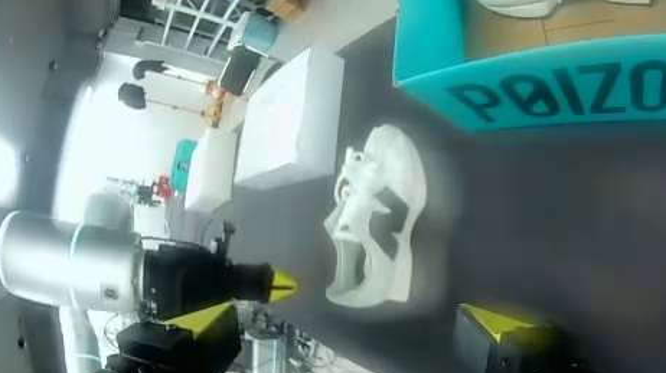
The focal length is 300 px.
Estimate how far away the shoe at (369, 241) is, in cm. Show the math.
Physical size ≈ 28.2 cm
Edge pixels: (358, 306), (389, 126)
Size in the image = √((389 - 358)² + (306 - 126)²) = 183 px
Distance = focal length × physical size / size in the image = 300 × 28.2 / 183 = 46.2 cm
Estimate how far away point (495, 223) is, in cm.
36.1
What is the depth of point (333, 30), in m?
2.257
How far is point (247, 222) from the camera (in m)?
1.014
